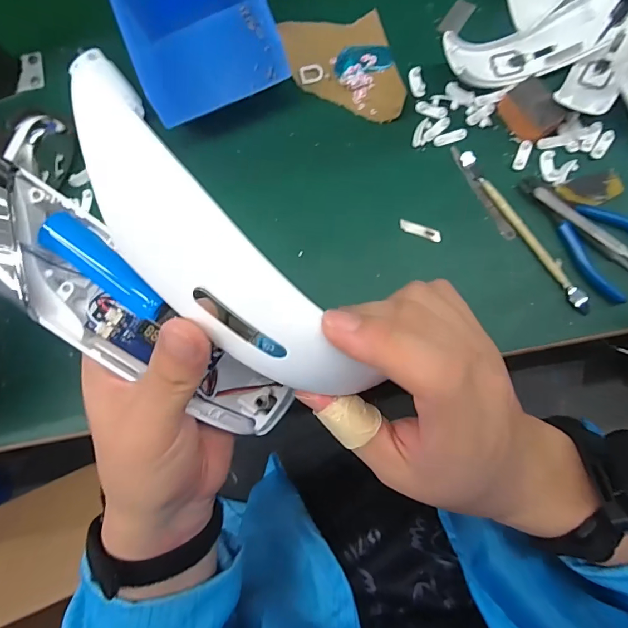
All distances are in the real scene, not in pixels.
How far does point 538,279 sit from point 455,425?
0.814 ft

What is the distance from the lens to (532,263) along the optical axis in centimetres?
35.1

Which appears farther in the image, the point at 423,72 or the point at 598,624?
the point at 423,72

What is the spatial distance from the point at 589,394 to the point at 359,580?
0.805 metres

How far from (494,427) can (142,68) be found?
1.224ft

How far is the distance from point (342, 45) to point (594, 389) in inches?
32.90

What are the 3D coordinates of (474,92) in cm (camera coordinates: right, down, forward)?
(14.1, -19.4, 37.2)

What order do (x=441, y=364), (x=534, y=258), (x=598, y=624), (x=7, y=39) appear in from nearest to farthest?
(x=441, y=364)
(x=598, y=624)
(x=534, y=258)
(x=7, y=39)

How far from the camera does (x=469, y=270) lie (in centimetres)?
35.8

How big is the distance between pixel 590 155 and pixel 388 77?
18.5 cm

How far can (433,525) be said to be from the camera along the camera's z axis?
12.04 inches

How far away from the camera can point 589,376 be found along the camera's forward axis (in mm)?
874

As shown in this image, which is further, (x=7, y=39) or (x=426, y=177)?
(x=7, y=39)

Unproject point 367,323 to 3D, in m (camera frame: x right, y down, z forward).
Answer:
(0.019, 0.003, 0.147)

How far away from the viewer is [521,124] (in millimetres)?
353

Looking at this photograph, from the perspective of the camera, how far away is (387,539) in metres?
0.308

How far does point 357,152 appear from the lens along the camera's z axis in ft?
1.250

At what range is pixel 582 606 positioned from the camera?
0.758 feet

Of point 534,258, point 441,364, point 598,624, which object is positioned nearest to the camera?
point 441,364

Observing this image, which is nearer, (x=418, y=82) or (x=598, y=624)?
(x=598, y=624)

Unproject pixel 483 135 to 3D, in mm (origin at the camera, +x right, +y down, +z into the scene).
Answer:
(148, -155, 369)

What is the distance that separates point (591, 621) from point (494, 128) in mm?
356

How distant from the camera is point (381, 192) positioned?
375 mm
